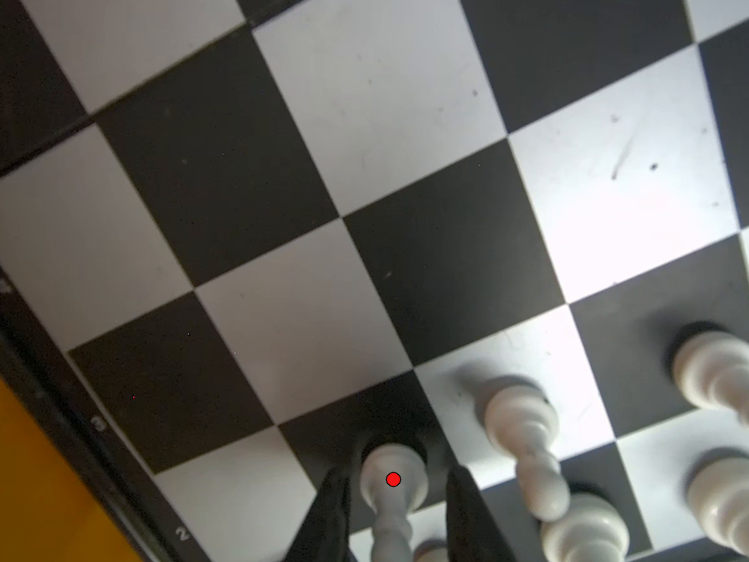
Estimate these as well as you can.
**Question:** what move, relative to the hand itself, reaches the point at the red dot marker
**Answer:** Left: 0.1 centimetres / up: 0.1 centimetres / forward: 0.3 centimetres

